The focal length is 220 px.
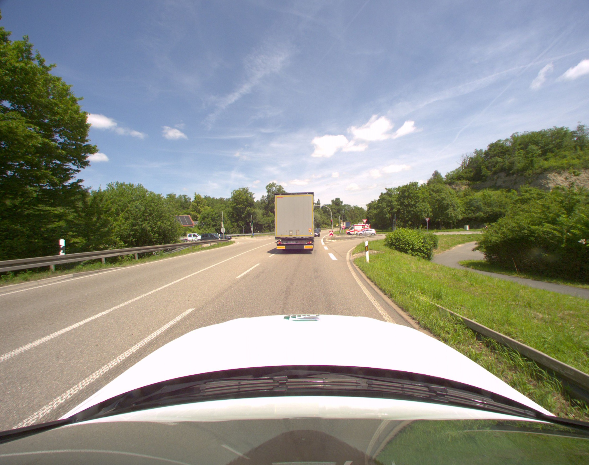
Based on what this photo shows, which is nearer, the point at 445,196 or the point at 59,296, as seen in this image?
the point at 59,296

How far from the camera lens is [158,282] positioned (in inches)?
267

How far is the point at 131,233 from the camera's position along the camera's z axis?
70.6 feet

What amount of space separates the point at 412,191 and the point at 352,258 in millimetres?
52854

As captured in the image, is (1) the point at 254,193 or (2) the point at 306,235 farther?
(1) the point at 254,193

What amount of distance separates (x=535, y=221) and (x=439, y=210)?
50.0 m

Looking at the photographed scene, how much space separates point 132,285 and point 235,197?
60.4m

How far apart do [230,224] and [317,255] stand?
57.3 meters

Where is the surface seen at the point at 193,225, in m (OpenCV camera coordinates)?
(-35.76, -1.83, 74.86)

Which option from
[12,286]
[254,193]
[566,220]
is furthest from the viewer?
[254,193]

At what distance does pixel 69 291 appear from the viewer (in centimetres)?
596

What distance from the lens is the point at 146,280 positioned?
7.25 meters

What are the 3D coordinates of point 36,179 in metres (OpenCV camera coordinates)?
(-10.30, -2.01, 8.67)

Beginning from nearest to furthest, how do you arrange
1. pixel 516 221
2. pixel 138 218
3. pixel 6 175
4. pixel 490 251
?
pixel 6 175
pixel 516 221
pixel 490 251
pixel 138 218

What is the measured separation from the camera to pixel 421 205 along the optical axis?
5723 cm

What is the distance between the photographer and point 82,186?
12.6 m

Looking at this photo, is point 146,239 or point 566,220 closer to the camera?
point 566,220

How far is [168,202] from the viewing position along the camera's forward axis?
25858 millimetres

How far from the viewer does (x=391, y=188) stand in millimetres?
61237

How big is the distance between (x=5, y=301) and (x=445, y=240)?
1575 inches

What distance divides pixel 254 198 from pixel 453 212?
2180 inches

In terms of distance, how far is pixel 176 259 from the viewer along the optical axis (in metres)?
12.7

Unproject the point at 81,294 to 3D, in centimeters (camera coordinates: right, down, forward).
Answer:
(-554, 159, 563)
